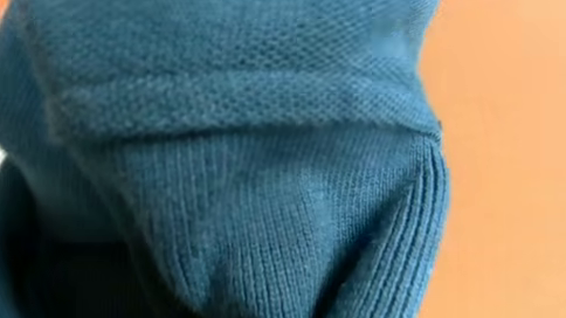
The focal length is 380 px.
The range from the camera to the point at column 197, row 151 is 0.07 meters.
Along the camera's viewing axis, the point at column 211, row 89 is 0.07 meters out.
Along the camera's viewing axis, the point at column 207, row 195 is 0.07 meters out.
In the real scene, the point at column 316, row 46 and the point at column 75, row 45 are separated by 0.04 meters, point to point.
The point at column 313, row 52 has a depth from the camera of 0.08 meters.
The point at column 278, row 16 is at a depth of 0.07 meters.
